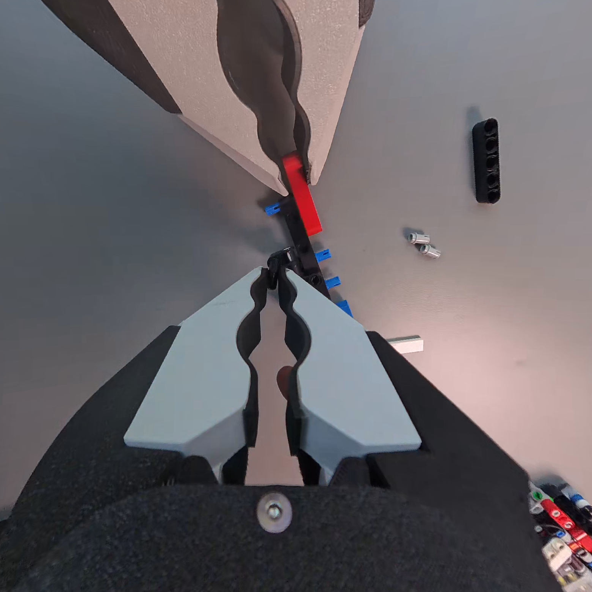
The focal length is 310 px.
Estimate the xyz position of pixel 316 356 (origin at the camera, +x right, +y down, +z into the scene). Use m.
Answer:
(0.005, 0.017, 0.086)

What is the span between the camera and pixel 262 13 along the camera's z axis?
13.3 cm

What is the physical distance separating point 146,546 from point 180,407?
0.092ft

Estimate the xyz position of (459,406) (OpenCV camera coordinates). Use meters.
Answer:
(0.108, 0.074, 0.212)

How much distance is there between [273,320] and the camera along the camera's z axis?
18.0 cm

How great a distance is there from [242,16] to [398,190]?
106mm

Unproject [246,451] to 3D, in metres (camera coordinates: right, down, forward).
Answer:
(-0.035, 0.108, 0.208)

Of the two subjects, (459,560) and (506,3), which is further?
(506,3)

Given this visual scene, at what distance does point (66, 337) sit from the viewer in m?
0.170

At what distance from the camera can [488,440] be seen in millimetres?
67

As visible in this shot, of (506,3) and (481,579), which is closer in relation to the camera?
(481,579)

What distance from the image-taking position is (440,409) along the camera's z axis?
2.87 inches

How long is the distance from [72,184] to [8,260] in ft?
0.186

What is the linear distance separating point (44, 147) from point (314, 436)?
17.7 centimetres

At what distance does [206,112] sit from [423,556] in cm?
12.3

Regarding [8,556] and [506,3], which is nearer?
[8,556]

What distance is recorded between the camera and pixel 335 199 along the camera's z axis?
0.162 m

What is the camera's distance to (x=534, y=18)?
14.5 centimetres

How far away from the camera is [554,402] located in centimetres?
21.7

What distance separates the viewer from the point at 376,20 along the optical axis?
139 millimetres
